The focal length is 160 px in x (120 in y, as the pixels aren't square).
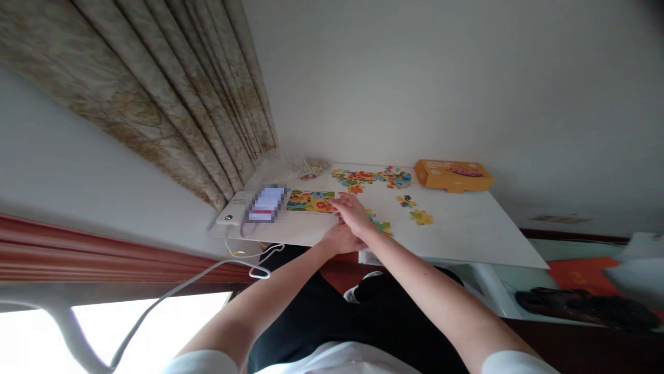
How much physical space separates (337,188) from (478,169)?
541 millimetres

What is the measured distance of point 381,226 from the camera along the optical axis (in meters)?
0.486

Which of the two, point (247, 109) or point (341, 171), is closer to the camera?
point (247, 109)

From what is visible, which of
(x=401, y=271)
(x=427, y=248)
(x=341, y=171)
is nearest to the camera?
(x=401, y=271)

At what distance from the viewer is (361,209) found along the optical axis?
1.252ft

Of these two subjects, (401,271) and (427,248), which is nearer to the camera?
(401,271)

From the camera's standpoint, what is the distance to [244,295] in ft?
0.983

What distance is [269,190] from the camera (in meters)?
0.523

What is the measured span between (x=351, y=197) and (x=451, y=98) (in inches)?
33.51

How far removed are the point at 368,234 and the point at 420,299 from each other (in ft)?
0.534

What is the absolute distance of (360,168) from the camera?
0.679 meters

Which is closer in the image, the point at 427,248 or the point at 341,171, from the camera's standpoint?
the point at 427,248

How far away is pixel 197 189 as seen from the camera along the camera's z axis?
422mm

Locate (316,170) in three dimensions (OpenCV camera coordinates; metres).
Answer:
(-0.048, -0.089, 0.630)

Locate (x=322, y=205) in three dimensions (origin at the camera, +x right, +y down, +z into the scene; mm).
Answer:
(-21, 79, 526)

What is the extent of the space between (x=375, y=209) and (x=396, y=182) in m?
0.188

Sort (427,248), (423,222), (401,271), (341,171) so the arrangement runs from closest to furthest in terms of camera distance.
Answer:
(401,271), (427,248), (423,222), (341,171)

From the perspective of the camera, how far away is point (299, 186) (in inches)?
23.91

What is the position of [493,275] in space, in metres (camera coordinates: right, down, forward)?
(0.643, 0.457, 0.632)

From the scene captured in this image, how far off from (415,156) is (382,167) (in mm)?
194

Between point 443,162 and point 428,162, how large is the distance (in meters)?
0.062

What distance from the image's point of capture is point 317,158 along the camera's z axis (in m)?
0.696

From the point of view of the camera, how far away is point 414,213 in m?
0.525
